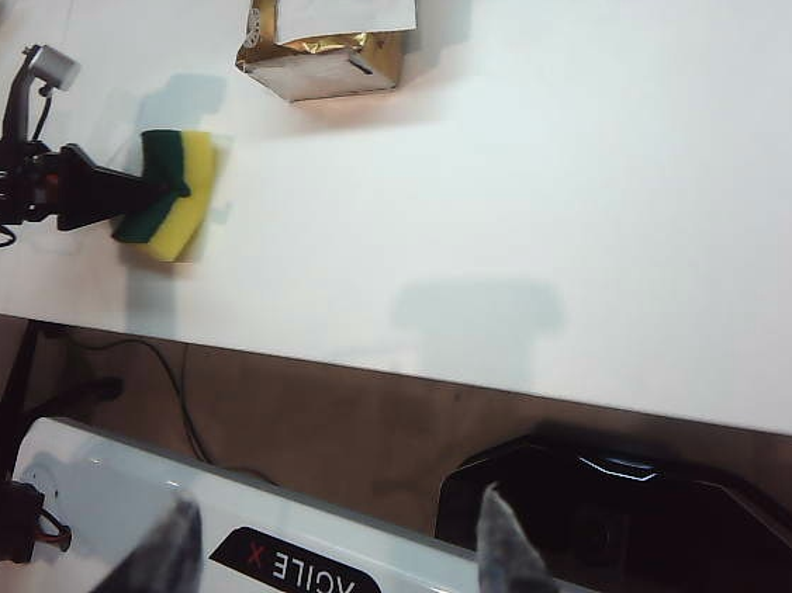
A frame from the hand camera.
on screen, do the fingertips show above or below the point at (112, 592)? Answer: above
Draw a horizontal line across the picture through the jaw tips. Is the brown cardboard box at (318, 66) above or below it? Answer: above
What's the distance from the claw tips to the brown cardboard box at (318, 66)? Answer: 13.2 in
